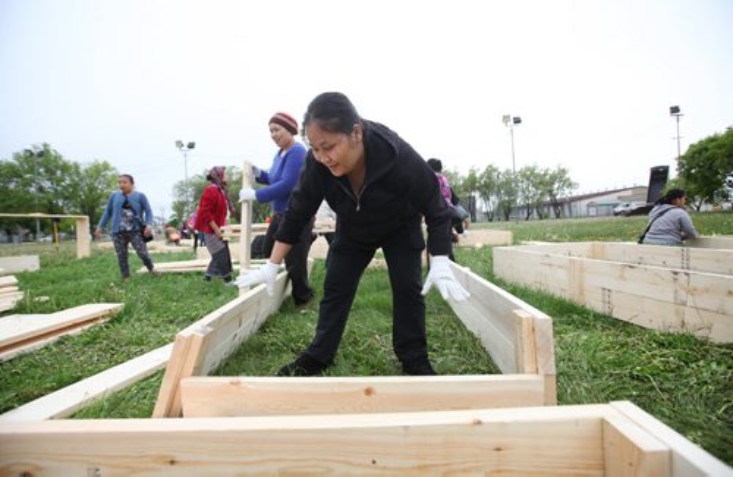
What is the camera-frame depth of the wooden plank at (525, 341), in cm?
162.6
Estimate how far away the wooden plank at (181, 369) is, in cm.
161.2
